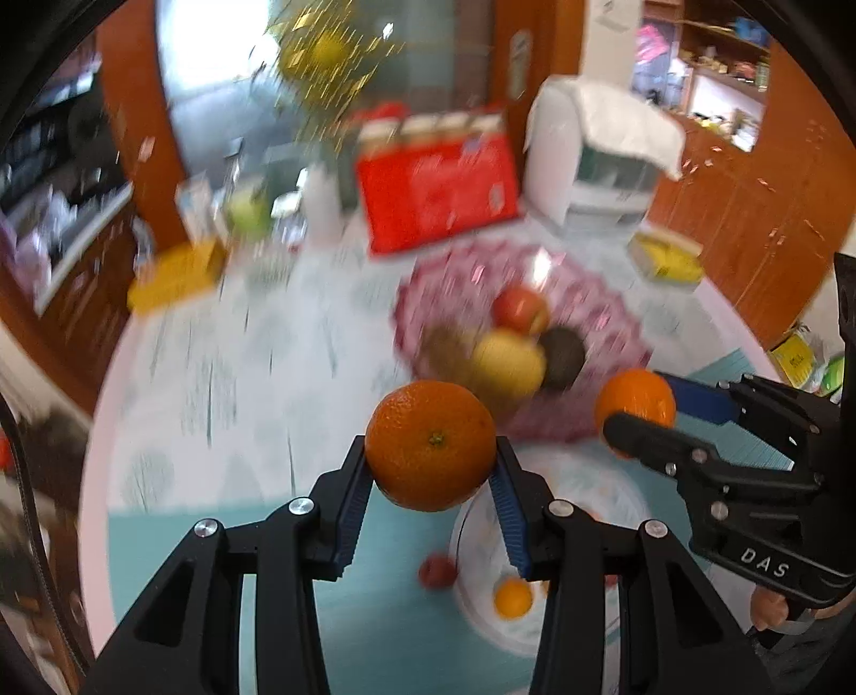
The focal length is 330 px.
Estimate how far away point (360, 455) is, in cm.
10.4
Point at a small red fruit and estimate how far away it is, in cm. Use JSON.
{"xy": [436, 571], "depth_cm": 21.2}
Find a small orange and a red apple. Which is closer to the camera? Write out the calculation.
Small orange: at (513, 599), depth ≈ 19.5 cm
Red apple: at (519, 310), depth ≈ 34.1 cm
Depths: 19.5 < 34.1
Closer: small orange
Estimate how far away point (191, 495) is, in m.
0.255
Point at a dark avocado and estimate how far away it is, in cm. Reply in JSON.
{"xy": [562, 357], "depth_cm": 30.6}
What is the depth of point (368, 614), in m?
0.208
